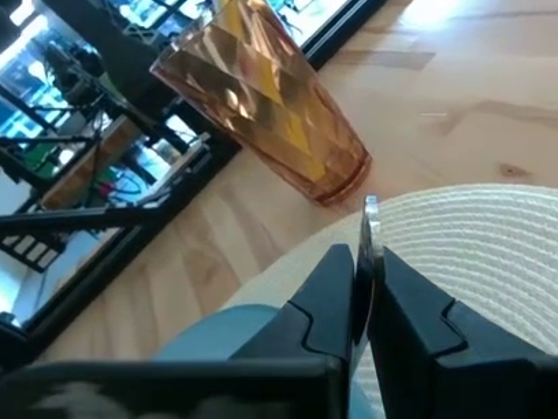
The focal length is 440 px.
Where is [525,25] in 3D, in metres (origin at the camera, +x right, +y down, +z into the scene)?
(0.189, -0.141, 0.317)

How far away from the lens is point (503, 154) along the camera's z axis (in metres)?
0.25

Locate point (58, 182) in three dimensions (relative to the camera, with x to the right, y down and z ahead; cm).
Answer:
(-73.2, -9.1, 156.3)

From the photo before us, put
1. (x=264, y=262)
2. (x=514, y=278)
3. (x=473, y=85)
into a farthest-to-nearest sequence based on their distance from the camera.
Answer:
1. (x=264, y=262)
2. (x=473, y=85)
3. (x=514, y=278)

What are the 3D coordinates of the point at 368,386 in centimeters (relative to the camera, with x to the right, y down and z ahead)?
(4.4, 8.7, 21.7)

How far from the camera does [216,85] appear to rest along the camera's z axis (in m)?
0.28

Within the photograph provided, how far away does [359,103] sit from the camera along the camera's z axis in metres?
0.42

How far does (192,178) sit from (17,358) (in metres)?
0.29

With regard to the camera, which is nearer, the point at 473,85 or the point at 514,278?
the point at 514,278

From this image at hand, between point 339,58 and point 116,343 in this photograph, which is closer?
point 116,343

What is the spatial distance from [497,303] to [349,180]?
0.524 feet

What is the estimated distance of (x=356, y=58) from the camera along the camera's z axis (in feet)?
1.66

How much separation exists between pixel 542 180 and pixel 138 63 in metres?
0.42

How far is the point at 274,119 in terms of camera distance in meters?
0.30

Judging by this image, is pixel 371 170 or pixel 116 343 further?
pixel 116 343

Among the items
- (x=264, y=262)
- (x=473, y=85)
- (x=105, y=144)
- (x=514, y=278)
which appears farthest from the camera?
(x=105, y=144)

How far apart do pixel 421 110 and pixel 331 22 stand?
0.32 m

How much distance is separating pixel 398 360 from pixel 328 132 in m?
0.26

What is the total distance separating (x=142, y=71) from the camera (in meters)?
0.50

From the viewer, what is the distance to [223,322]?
0.727 feet

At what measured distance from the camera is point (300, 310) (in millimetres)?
72

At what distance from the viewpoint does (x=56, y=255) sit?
1.67 metres

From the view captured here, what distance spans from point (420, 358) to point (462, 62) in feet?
1.12
